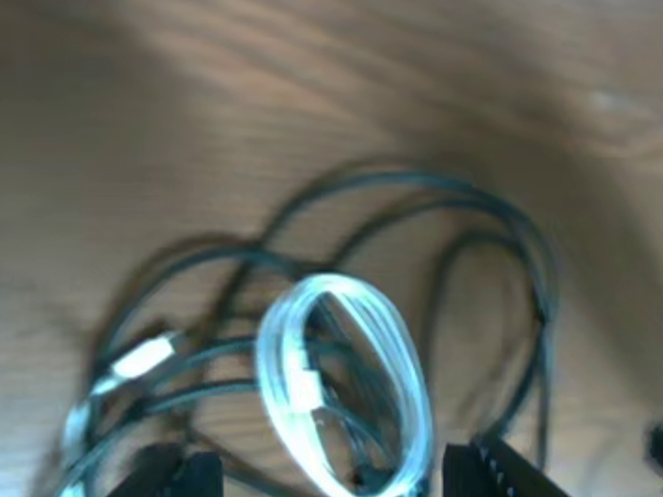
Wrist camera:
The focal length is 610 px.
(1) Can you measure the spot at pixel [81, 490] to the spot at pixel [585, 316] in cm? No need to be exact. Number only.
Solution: 31
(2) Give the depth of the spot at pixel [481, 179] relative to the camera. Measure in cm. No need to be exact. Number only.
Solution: 34
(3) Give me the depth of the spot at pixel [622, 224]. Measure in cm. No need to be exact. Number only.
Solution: 42
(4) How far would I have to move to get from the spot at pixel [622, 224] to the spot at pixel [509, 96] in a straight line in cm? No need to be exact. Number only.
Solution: 14
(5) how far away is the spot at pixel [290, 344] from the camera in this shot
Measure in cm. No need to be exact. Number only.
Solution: 23
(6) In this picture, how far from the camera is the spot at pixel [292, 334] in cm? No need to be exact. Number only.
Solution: 23
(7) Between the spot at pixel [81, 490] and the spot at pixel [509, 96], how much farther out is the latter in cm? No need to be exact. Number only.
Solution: 16
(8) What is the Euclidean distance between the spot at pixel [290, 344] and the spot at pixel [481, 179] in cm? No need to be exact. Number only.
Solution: 16
